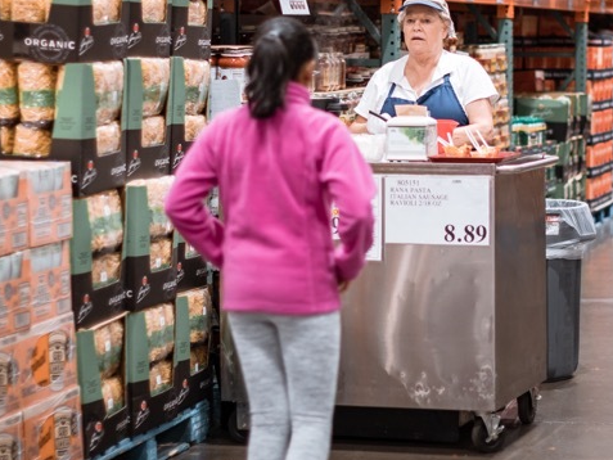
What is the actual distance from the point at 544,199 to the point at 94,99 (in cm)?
214

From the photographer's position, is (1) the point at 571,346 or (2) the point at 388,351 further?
(1) the point at 571,346

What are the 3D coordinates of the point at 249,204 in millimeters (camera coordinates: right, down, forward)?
(-152, -68, 4616)

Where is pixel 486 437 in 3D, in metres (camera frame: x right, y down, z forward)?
(0.68, 0.78, 6.45)

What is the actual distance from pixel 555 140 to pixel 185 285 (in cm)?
714

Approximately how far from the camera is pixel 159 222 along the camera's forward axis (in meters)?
6.26

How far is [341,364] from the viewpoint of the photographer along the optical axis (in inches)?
255

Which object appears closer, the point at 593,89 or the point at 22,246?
the point at 22,246

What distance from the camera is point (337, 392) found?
21.4ft

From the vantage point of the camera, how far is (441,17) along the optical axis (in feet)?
24.0

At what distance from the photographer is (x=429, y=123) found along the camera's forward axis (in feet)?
21.3

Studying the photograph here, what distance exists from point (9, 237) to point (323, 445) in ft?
3.98

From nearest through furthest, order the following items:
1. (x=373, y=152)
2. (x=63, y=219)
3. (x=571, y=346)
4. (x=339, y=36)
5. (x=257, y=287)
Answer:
(x=257, y=287)
(x=63, y=219)
(x=373, y=152)
(x=571, y=346)
(x=339, y=36)

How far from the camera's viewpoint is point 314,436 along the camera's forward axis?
4.67 metres

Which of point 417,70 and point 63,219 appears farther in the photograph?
point 417,70

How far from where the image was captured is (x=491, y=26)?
523 inches

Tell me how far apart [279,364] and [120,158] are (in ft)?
4.87

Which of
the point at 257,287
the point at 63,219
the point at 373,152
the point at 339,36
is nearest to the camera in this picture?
the point at 257,287

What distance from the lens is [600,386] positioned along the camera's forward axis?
7.73m

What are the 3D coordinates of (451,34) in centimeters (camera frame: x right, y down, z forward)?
(74, -99, 862)

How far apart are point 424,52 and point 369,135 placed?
801mm

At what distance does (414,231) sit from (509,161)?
1.66 feet

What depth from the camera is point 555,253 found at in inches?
300
